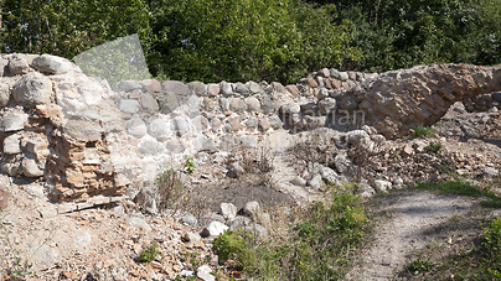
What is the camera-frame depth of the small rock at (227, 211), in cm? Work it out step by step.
Edges: (228, 202), (228, 221)
Physical size parallel to the image plane ≈ 23.7 cm
Apparent size = 221 − 202 = 19 px
Focal length ≈ 370 px
Distance = focal length × physical size / apparent size = 370 × 23.7 / 19 = 461.5 cm
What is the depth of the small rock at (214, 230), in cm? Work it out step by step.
Edges: (202, 237), (223, 223)
Physical size parallel to the image plane ≈ 29.0 cm
Apparent size = √((223 − 202)² + (237 − 223)²) = 25 px
Distance = focal length × physical size / apparent size = 370 × 29.0 / 25 = 429.2 cm
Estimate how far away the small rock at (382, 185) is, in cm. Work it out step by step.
Edges: (373, 185), (392, 185)
Physical size parallel to the image plane ≈ 31.3 cm
Apparent size = 392 − 373 = 19 px
Distance = focal length × physical size / apparent size = 370 × 31.3 / 19 = 609.5 cm
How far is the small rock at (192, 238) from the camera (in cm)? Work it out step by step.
Edges: (181, 238), (201, 238)
Physical size parallel to the image plane ≈ 20.8 cm
Apparent size = 201 − 181 = 20 px
Distance = focal length × physical size / apparent size = 370 × 20.8 / 20 = 384.8 cm
